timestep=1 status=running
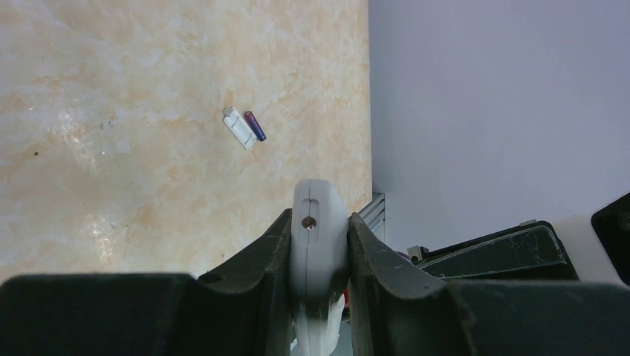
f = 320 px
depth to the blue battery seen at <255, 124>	412 mm.
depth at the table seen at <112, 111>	269 mm.
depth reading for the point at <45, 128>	231 mm.
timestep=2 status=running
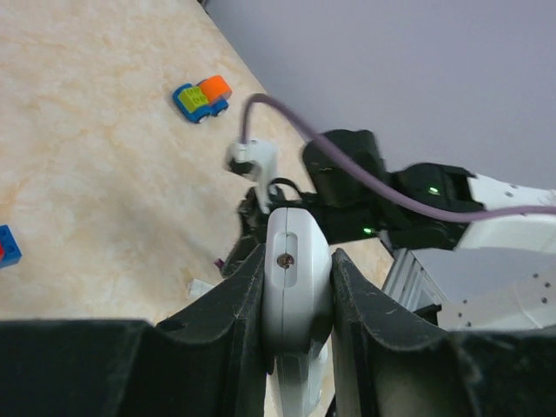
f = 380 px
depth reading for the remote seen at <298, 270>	109 mm.
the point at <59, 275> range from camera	391 mm.
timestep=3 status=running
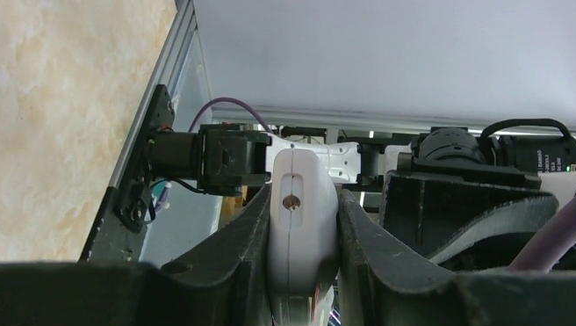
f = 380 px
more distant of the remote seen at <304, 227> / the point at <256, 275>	The remote seen at <304, 227>.
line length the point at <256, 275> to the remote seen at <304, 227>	26 mm.
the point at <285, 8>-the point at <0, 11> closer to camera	The point at <0, 11>.
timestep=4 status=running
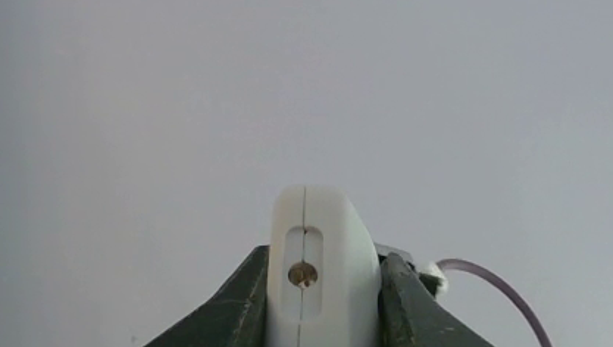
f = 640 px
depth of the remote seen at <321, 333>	108 mm.
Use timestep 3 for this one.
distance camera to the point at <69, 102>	329 mm.
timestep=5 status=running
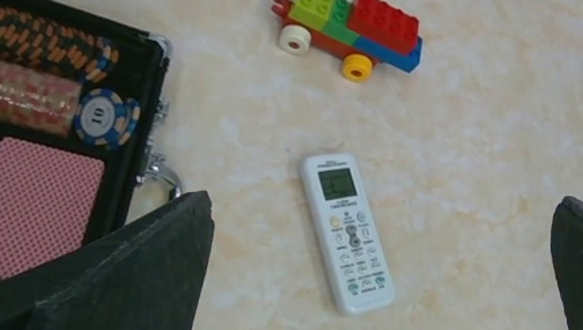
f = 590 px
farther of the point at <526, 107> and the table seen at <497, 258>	The point at <526, 107>.
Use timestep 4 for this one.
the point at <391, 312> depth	103 mm.
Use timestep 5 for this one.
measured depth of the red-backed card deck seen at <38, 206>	396 mm.
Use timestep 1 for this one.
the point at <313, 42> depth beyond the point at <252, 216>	86 mm.
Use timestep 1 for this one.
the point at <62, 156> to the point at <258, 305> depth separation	181 mm.
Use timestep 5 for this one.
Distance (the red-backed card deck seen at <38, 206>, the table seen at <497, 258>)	388 mm.
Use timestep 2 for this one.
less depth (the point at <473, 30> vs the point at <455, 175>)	The point at <455, 175>.
